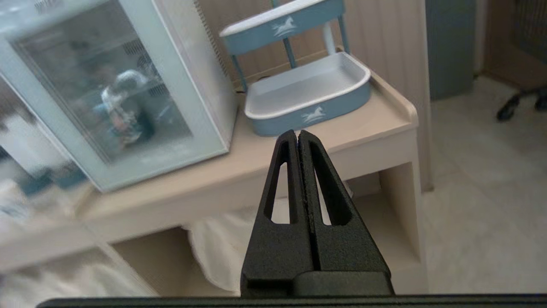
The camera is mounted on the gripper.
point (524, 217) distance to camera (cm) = 123.2
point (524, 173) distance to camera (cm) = 140.4
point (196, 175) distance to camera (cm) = 67.8
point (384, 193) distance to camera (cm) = 103.7
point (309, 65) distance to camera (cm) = 93.4
